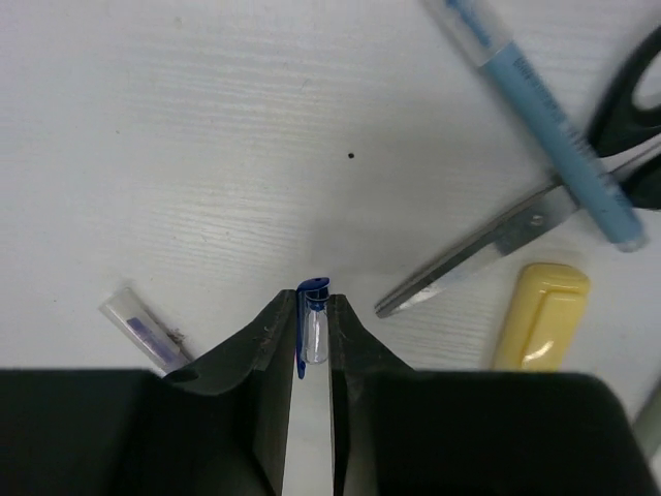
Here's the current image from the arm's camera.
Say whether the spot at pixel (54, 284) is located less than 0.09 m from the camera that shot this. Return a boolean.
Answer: false
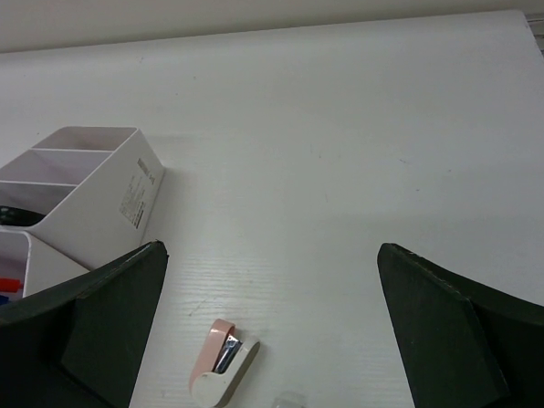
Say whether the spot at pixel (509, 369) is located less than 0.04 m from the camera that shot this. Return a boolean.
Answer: false
